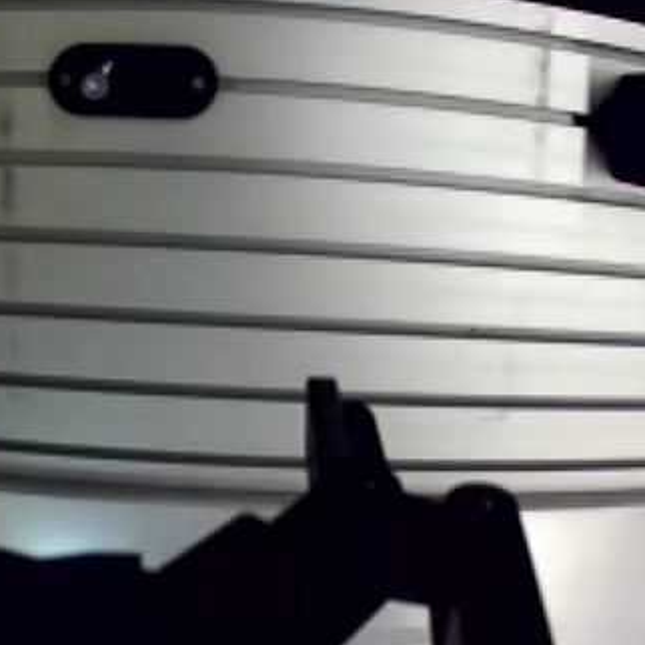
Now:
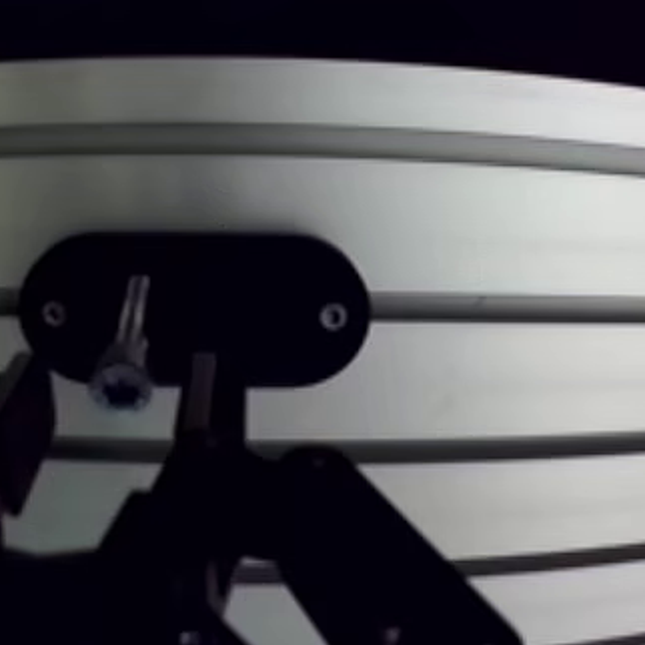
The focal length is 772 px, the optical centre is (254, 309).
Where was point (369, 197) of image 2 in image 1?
[220, 30]
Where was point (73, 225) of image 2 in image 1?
[77, 41]
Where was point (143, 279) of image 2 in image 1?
[110, 62]
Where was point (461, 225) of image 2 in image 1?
[267, 44]
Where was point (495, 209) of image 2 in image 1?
[285, 37]
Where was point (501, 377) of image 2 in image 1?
[293, 126]
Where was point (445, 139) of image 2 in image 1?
[261, 4]
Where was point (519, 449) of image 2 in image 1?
[310, 173]
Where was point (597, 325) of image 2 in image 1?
[348, 101]
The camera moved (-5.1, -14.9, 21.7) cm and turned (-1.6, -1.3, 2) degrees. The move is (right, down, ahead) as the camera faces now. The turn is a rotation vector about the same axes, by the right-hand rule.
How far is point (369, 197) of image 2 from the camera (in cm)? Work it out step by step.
Match in image 1: (220, 30)
Lens distortion: too large to triangulate
Depth by eye ≈ 22.5 cm
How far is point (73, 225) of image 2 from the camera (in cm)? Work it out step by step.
Match in image 1: (77, 41)
Lens distortion: too large to triangulate
Depth by eye ≈ 22.5 cm
